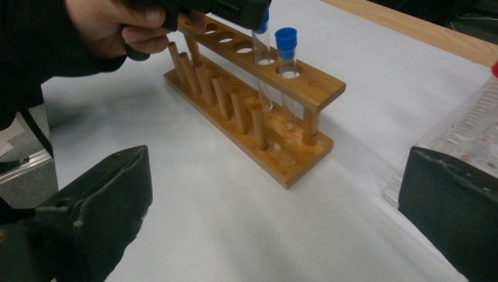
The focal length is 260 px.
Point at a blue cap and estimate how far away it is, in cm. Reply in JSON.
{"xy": [285, 34], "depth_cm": 18.7}
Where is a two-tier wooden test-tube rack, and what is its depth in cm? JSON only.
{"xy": [285, 152], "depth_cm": 25.1}
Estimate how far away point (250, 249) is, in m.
0.210
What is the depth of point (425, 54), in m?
0.348
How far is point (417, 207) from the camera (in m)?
0.079
